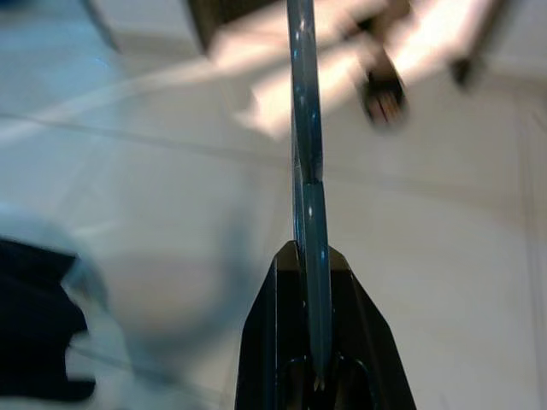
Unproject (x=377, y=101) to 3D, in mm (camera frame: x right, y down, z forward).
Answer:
(280, -269, 931)

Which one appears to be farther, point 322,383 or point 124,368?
point 124,368

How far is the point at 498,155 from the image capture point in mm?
891

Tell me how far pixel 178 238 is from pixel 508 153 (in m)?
0.863

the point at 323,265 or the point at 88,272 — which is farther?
the point at 88,272

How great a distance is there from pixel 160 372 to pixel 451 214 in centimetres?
76.9

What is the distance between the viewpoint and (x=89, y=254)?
2.756 feet

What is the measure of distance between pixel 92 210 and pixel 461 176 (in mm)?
934

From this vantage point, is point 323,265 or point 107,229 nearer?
point 323,265

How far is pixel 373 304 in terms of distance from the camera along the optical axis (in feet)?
0.250

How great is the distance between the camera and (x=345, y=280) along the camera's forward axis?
0.264 feet

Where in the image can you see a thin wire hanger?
[303, 102]

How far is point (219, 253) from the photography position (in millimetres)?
823

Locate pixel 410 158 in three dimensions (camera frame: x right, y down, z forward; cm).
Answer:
(35.5, -11.1, 89.6)

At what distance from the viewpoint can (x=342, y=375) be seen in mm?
67

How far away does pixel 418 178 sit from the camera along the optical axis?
0.869 meters

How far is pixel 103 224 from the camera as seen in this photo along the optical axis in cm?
86.9

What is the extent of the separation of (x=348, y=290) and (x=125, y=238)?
86.2 centimetres
